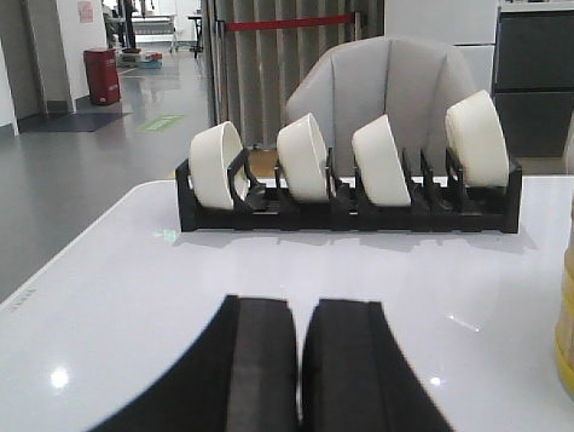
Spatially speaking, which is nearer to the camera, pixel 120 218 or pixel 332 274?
pixel 332 274

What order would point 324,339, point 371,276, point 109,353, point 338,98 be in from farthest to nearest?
point 338,98
point 371,276
point 109,353
point 324,339

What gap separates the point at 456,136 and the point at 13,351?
502 mm

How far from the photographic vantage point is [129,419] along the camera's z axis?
0.077 m

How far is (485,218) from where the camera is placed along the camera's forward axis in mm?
684

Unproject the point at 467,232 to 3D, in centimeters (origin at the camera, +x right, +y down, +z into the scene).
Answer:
(21.1, 2.0, 69.1)

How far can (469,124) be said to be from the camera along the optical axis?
671 mm

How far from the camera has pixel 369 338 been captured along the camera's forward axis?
0.100m

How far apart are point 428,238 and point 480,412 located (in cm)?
30.3

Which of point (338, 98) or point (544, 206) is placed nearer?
point (544, 206)

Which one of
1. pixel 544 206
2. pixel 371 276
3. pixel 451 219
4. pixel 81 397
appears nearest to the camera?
pixel 81 397

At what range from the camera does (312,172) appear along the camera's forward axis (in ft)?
2.293

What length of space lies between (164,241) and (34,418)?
1.023ft

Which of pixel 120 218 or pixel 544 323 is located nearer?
pixel 544 323

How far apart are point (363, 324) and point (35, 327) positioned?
49.2 centimetres

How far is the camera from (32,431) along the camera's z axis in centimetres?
40.1

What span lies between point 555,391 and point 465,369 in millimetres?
61

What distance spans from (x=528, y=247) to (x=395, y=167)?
169 millimetres

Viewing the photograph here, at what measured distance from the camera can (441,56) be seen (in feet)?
4.839

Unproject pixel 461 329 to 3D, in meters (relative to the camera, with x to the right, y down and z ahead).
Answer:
(0.146, 0.095, 0.496)

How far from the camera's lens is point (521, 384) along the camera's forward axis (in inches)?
16.73

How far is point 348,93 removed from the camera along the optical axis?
5.112ft

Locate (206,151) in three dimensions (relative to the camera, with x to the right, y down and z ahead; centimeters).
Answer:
(-9.7, -7.7, 71.1)
